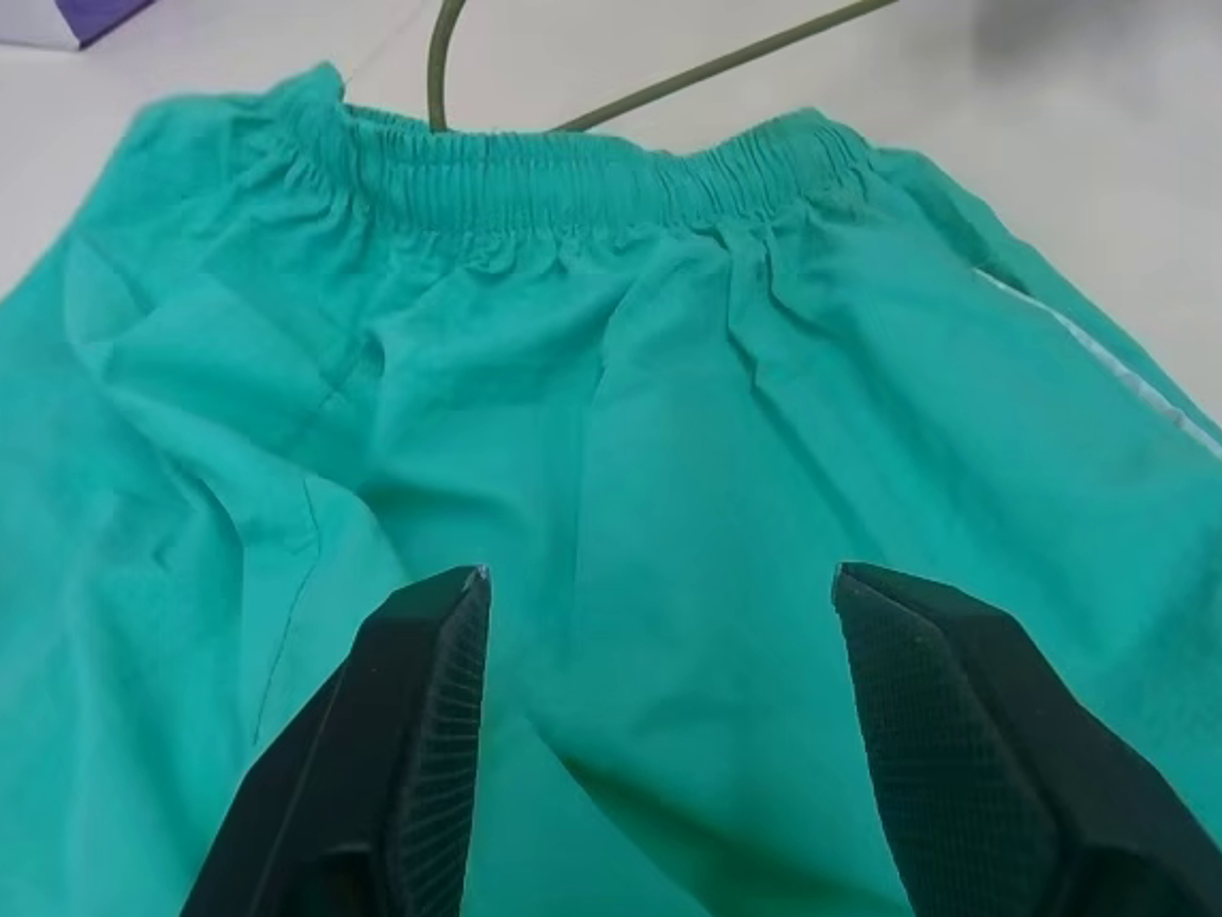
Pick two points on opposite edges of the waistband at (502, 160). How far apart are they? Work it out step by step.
True span ≈ 14.8 cm
Edge pixels: (293, 140), (833, 192)
Span in the image = √((833 − 293)² + (192 − 140)²) = 542 px
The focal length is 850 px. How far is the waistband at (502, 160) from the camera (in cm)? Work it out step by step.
Depth = focal length × true span / span in the image = 850 × 14.8 / 542 = 23.2 cm
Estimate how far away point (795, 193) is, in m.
0.236
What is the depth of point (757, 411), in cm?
20.3
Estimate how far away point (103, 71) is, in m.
0.416
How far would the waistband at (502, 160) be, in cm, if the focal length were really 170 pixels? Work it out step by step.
Depth = focal length × true span / span in the image = 170 × 14.8 / 542 = 4.6 cm
